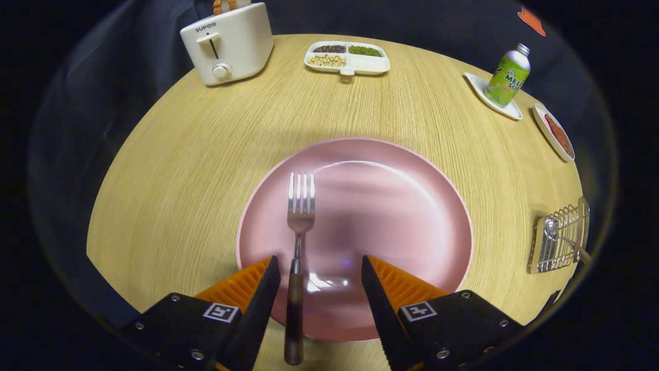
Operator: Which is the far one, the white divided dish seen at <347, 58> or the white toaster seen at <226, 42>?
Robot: Farther: the white divided dish
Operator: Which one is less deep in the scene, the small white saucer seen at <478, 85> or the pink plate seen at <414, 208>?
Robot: The pink plate is nearer.
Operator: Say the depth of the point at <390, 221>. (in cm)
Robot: Depth: 18.3 cm.
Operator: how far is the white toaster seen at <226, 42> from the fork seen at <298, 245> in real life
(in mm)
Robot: That's roughly 353 mm.
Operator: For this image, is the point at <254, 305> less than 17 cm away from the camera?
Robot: yes
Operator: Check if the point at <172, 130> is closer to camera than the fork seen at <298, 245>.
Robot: no
